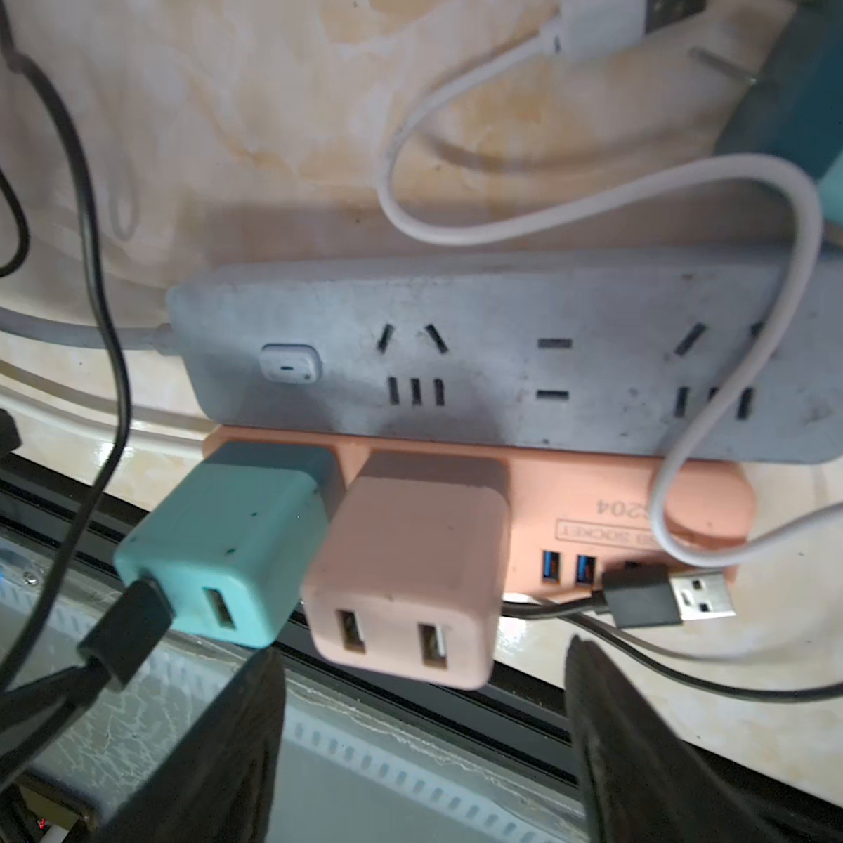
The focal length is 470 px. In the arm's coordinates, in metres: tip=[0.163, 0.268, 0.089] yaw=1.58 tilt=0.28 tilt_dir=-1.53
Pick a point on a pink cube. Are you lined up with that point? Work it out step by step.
Pink cube: pixel (404, 578)
Going straight down, the gripper lands at: (434, 653)
Error right in the picture ≈ -0.008 m
Error up in the picture ≈ 0.014 m
Picture right, in the arm's axes = (cos(yaw), sin(yaw)) = (cos(1.58), sin(1.58)) = (-0.009, 1.000)
Picture up, in the arm's axes = (-sin(yaw), cos(yaw)) = (-1.000, -0.009)
Move = error right × picture right + error up × picture up = -0.008 × (-0.009, 1.000) + 0.014 × (-1.000, -0.009) = (-0.014, -0.008) m
Goal = tip + move = (0.163, 0.268) + (-0.014, -0.008) = (0.149, 0.260) m
Length of the move = √((-0.014)² + (-0.008)²) = 0.016 m
Lined up (within 0.02 m)? 0.016 < 0.02, so yes
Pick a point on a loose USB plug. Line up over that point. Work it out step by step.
Loose USB plug: pixel (676, 597)
Going straight down, the gripper lands at: (434, 653)
Error right in the picture ≈ 0.055 m
Error up in the picture ≈ -0.010 m, ignoring height (the point only appears above the landing spot because of the viewpoint)
Picture right, in the arm's axes = (cos(yaw), sin(yaw)) = (cos(1.58), sin(1.58)) = (-0.009, 1.000)
Picture up, in the arm's axes = (-sin(yaw), cos(yaw)) = (-1.000, -0.009)
Move = error right × picture right + error up × picture up = 0.055 × (-0.009, 1.000) + (-0.010) × (-1.000, -0.009) = (0.010, 0.055) m
Goal = tip + move = (0.163, 0.268) + (0.010, 0.055) = (0.173, 0.323) m
Length of the move = √(0.010² + 0.055²) = 0.056 m
Already lined up (within 0.02 m)? 0.056 ≥ 0.02, so no
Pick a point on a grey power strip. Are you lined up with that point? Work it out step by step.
Grey power strip: pixel (530, 366)
Going straight down, the gripper lands at: (434, 653)
Error right in the picture ≈ 0.011 m
Error up in the picture ≈ 0.045 m
Picture right, in the arm's axes = (cos(yaw), sin(yaw)) = (cos(1.58), sin(1.58)) = (-0.009, 1.000)
Picture up, in the arm's axes = (-sin(yaw), cos(yaw)) = (-1.000, -0.009)
Move = error right × picture right + error up × picture up = 0.011 × (-0.009, 1.000) + 0.045 × (-1.000, -0.009) = (-0.045, 0.011) m
Goal = tip + move = (0.163, 0.268) + (-0.045, 0.011) = (0.118, 0.279) m
Length of the move = √((-0.045)² + 0.011²) = 0.046 m
Lined up (within 0.02 m)? 0.046 ≥ 0.02, so no
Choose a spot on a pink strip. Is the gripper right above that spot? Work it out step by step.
Pink strip: pixel (603, 505)
Going straight down, the gripper lands at: (434, 653)
Error right in the picture ≈ 0.034 m
Error up in the picture ≈ 0.010 m
Picture right, in the arm's axes = (cos(yaw), sin(yaw)) = (cos(1.58), sin(1.58)) = (-0.009, 1.000)
Picture up, in the arm's axes = (-sin(yaw), cos(yaw)) = (-1.000, -0.009)
Move = error right × picture right + error up × picture up = 0.034 × (-0.009, 1.000) + 0.010 × (-1.000, -0.009) = (-0.010, 0.034) m
Goal = tip + move = (0.163, 0.268) + (-0.010, 0.034) = (0.153, 0.302) m
Length of the move = √((-0.010)² + 0.034²) = 0.035 m
Lined up (within 0.02 m)? 0.035 ≥ 0.02, so no
